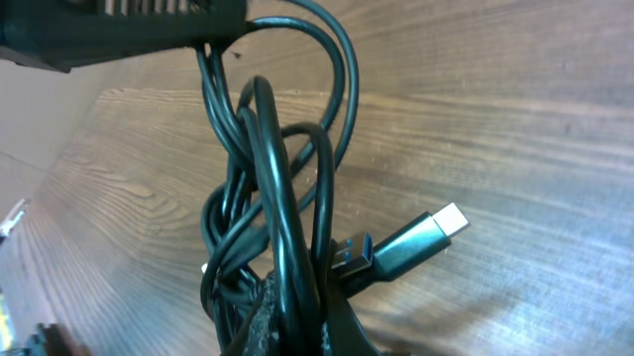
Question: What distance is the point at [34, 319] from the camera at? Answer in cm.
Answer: I'd say 45.6 cm.

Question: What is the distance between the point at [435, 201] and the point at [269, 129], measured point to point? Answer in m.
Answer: That's roughly 0.169 m.

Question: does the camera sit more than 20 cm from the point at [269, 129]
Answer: no

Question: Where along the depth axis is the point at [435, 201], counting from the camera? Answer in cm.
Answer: That's 22.1 cm.

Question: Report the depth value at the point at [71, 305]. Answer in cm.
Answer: It's 42.0 cm away.

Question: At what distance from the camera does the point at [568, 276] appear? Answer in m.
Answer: 0.167 m or so.

